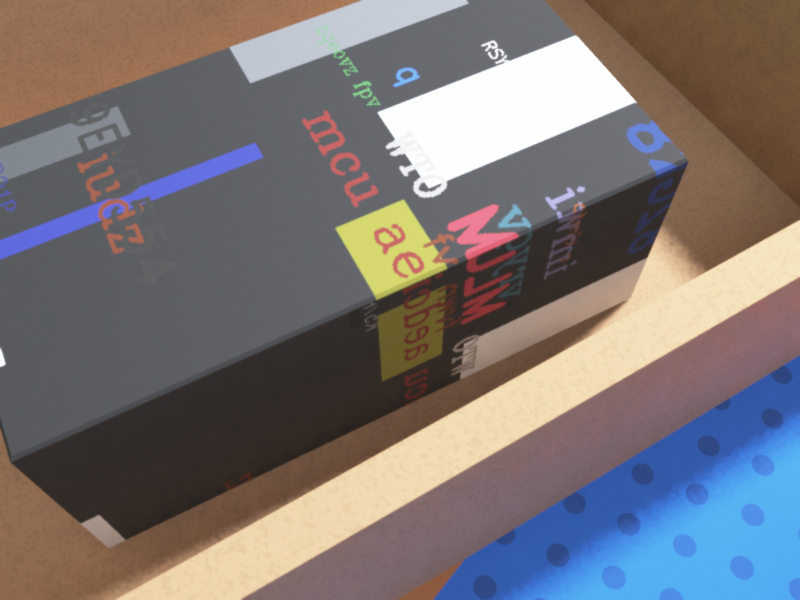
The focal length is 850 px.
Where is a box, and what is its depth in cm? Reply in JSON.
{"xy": [305, 243], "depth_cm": 19.4}
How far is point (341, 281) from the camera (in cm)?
18.8
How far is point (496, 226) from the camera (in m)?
0.195
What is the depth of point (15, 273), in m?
0.190
